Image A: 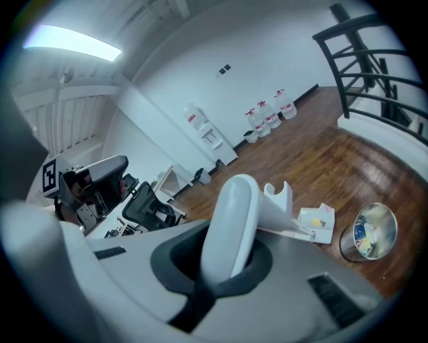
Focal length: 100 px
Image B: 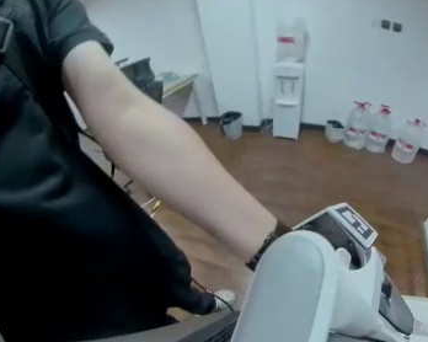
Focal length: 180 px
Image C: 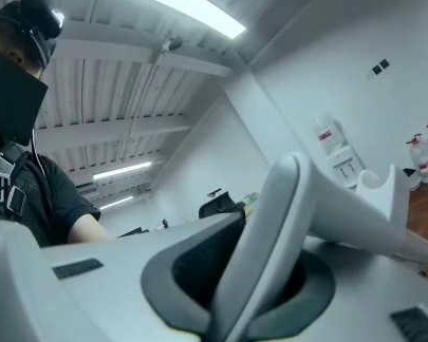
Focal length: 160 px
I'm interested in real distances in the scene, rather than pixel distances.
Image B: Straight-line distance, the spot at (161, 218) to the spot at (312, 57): 222 cm.
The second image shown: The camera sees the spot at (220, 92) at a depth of 229 cm.
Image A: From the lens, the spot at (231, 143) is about 203 cm away.
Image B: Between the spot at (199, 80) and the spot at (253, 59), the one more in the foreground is the spot at (253, 59).
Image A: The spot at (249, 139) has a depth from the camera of 181 cm.
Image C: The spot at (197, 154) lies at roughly 357 cm from the camera.
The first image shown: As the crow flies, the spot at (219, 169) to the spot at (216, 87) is 158 cm.
